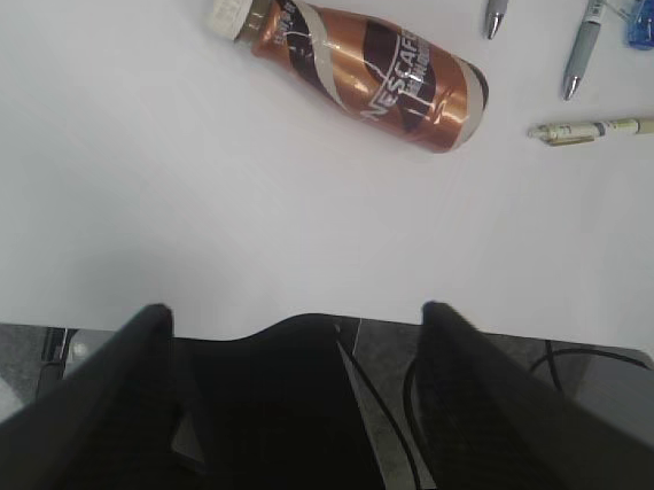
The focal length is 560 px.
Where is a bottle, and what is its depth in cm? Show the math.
Position in the image: (382, 74)
Opposite edges: (328, 99), (365, 16)
Apparent size = √((365 − 328)² + (99 − 16)²) = 91 px
True size ≈ 4.8 cm
Distance from the camera = focal length × true size ÷ apparent size = 560 × 4.8 ÷ 91 = 29.5 cm
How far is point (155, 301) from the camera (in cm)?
33.8
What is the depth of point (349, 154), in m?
0.362
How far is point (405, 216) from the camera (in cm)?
38.3
